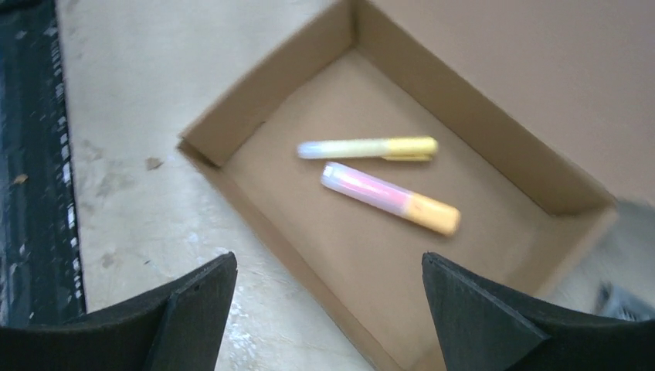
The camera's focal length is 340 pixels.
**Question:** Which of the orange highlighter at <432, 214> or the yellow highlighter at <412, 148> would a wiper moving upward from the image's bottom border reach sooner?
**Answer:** The orange highlighter

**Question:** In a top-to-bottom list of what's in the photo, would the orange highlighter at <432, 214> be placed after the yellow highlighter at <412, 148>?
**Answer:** Yes

